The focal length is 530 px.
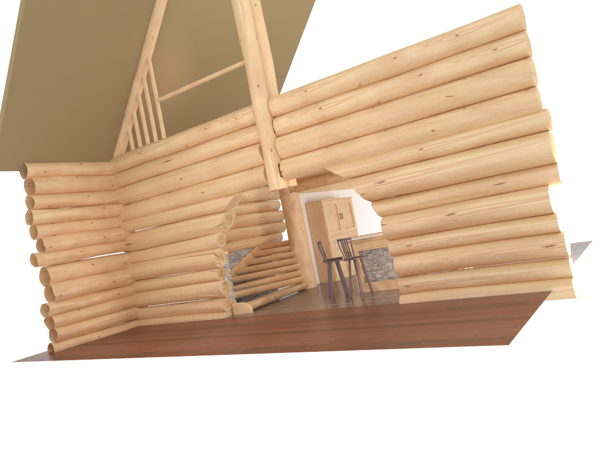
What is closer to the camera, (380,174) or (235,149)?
(380,174)

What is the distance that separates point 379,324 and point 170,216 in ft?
22.2

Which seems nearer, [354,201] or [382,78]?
[382,78]

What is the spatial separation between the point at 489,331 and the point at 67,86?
10.4 metres

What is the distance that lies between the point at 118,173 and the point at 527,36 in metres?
10.3

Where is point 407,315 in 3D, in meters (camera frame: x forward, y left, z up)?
(8.58, -1.61, -1.37)

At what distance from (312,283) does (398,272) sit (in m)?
5.51

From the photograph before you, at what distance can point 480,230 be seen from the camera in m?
8.92

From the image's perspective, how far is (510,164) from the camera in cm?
851

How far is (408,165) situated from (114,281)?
8186mm

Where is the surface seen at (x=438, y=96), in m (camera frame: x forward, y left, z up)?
(9.03, -2.23, 2.28)

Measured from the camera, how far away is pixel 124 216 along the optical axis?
13927 millimetres

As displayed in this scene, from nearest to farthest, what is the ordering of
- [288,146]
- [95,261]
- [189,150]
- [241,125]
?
1. [288,146]
2. [241,125]
3. [189,150]
4. [95,261]

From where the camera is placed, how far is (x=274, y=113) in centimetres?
1105

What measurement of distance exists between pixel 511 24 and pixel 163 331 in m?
9.32

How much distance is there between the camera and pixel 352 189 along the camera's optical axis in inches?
722

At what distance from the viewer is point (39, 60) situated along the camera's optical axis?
36.7 feet

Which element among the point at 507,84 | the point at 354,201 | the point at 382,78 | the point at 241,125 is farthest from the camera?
the point at 354,201

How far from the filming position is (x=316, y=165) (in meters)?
10.6

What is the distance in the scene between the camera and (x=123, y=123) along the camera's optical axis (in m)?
13.7

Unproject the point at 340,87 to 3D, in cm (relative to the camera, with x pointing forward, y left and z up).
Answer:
(1013, -62, 271)

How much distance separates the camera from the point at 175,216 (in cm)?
1293

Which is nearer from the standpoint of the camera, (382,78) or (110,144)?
(382,78)
